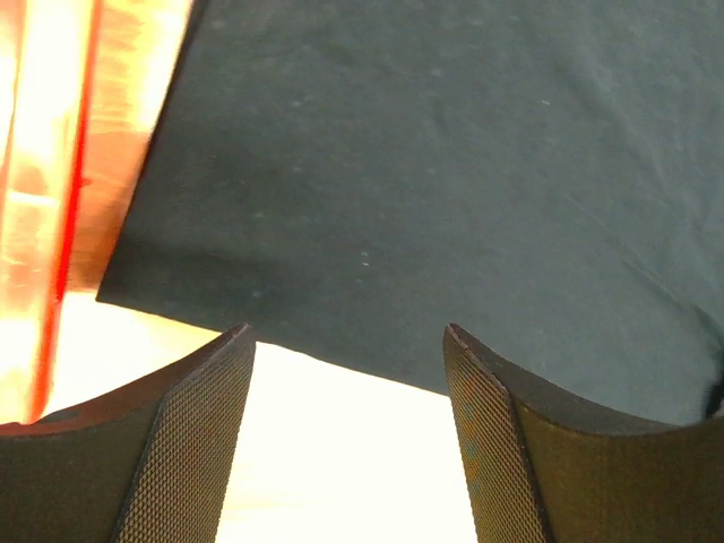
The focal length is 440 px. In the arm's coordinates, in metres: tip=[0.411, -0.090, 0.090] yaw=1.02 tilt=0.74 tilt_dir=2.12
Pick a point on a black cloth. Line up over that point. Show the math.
Black cloth: pixel (376, 172)
Where the gripper would land: (294, 284)
Error right in the image ≈ 0.042 m
Error up in the image ≈ 0.052 m
Image right, in the arm's axes = (cos(yaw), sin(yaw)) = (cos(1.02), sin(1.02)) = (0.523, 0.852)
Image up, in the arm's axes = (-sin(yaw), cos(yaw)) = (-0.852, 0.523)
Move = error right × image right + error up × image up = 0.042 × (0.523, 0.852) + 0.052 × (-0.852, 0.523) = (-0.022, 0.063) m
Goal = tip + move = (0.411, -0.090) + (-0.022, 0.063) = (0.389, -0.027) m
Distance to move = √((-0.022)² + 0.063²) = 0.067 m
Lined up already (within 0.02 m)? 0.067 ≥ 0.02, so no
